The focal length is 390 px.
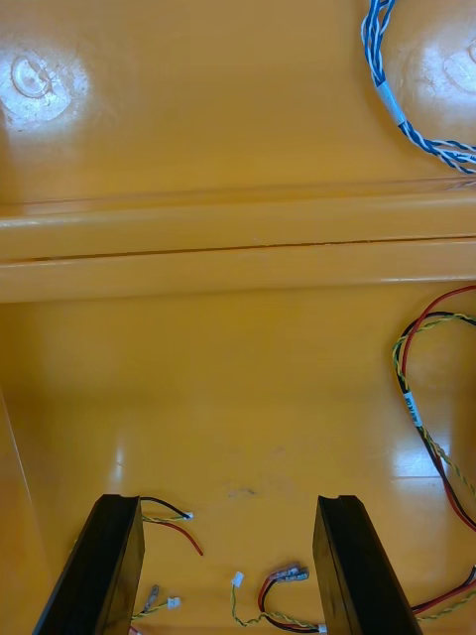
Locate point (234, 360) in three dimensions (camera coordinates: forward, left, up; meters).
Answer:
(0.219, -0.003, -0.024)

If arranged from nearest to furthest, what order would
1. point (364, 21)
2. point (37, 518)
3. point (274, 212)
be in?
point (274, 212)
point (364, 21)
point (37, 518)

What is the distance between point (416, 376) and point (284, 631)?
0.215m

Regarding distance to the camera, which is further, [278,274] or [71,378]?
[71,378]

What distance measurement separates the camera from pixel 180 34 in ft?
0.563

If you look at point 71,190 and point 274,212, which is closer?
point 274,212

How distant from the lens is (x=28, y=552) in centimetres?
25.4

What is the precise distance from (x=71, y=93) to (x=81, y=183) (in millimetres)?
40

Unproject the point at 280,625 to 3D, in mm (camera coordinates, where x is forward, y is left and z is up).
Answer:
(280, -37, -223)

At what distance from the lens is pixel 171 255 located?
0.455 ft

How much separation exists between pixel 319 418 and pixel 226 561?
0.125 meters

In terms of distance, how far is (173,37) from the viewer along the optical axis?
0.172m

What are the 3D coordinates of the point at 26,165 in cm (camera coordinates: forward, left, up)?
(19.1, 10.0, 7.5)

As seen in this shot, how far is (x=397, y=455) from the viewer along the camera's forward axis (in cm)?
23.4

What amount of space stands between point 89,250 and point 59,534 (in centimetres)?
21.9

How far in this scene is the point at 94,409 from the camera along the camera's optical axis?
23.1cm

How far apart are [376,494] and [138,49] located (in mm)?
276

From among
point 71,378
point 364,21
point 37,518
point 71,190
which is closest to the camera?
point 364,21

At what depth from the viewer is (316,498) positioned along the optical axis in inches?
9.68

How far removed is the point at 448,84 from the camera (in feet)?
0.574

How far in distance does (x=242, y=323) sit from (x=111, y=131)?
11.5 cm

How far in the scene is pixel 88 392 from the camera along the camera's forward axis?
0.746 feet
